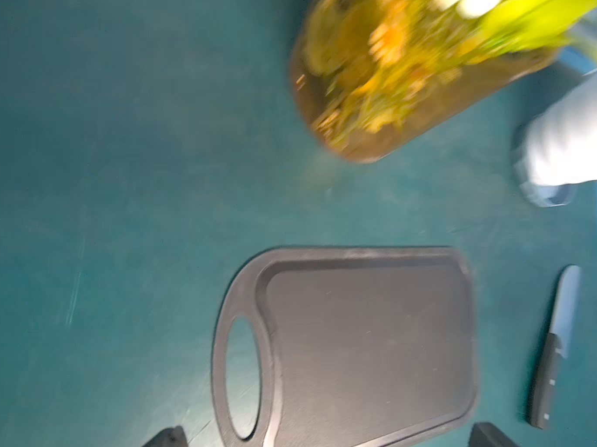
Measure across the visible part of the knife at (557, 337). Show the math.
Real span ~ 25.5 cm
Opposite edges: (535, 426), (576, 265)
Apparent span = sqrt((576 - 535)**2 + (426 - 265)**2) = 166 px
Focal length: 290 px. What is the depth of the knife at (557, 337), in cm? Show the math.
Depth = focal length * real span / apparent span = 290 * 25.5 / 166 = 44.5 cm
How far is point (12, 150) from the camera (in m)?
0.189
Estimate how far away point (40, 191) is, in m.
0.194
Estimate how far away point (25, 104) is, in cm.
19.3
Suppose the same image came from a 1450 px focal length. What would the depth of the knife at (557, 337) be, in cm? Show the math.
Depth = focal length * real span / apparent span = 1450 * 25.5 / 166 = 222.7 cm
